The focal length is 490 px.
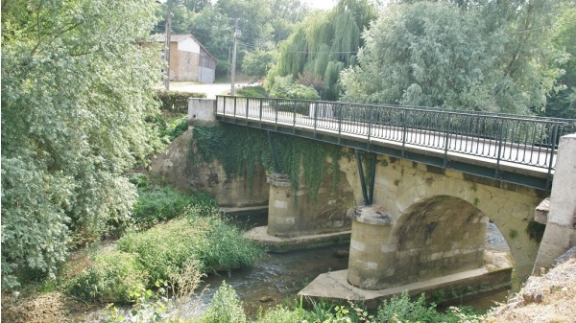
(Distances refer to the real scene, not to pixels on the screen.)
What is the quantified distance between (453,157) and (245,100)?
38.5 feet

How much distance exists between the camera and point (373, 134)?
44.4ft

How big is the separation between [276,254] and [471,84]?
33.8 feet

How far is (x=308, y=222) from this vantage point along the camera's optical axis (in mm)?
19438

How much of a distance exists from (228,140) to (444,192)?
43.0 feet

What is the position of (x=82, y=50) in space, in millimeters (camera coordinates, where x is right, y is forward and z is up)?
(-4792, 11398, 2591)

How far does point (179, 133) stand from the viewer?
23422 millimetres

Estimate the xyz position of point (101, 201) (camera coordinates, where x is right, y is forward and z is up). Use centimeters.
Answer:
(-480, 1259, -104)

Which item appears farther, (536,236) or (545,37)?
(545,37)

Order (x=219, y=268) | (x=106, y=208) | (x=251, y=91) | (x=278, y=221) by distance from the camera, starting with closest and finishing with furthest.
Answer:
(x=106, y=208) < (x=219, y=268) < (x=278, y=221) < (x=251, y=91)

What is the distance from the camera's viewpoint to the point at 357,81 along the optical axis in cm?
2345

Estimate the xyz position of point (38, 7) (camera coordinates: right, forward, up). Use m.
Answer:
(-5.75, 11.30, 3.57)

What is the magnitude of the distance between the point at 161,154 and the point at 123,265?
408 inches

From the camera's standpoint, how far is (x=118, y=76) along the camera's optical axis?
12617mm

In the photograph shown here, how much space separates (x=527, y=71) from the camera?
22.0 meters

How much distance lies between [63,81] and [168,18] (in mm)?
20914

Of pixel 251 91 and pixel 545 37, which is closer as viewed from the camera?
pixel 545 37

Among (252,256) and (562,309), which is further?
(252,256)

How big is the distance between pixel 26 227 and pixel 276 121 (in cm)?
1011

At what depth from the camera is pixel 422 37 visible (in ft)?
68.3

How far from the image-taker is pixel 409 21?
71.2 ft

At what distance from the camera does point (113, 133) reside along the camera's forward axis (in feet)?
42.5

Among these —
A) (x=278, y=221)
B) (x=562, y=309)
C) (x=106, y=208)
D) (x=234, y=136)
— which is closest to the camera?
(x=562, y=309)
